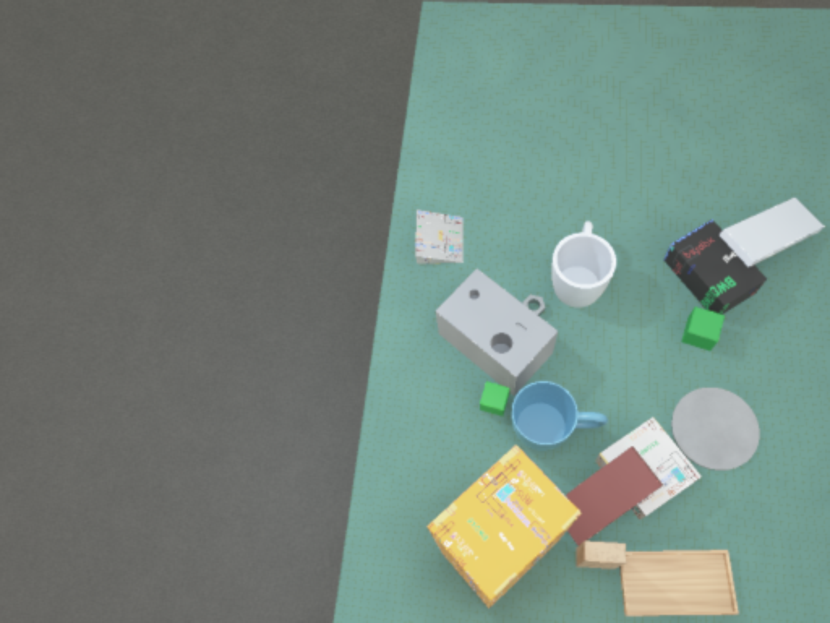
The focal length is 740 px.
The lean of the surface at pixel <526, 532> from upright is 90°.
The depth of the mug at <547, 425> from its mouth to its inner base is 0.061 metres.
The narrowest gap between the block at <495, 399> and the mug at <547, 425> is 0.011 metres.
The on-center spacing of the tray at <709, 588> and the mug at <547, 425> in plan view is 0.223 metres.
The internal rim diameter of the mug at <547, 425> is 0.070 metres.
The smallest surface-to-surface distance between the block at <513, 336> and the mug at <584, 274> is 0.056 metres.
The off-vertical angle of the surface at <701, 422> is 90°.
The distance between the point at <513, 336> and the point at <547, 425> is 0.121 metres.
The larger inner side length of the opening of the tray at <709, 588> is 0.111 metres.
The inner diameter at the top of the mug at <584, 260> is 0.066 metres.
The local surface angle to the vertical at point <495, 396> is 89°.
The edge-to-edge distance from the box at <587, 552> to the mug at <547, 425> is 0.107 metres.
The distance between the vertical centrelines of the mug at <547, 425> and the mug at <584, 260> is 0.194 metres.
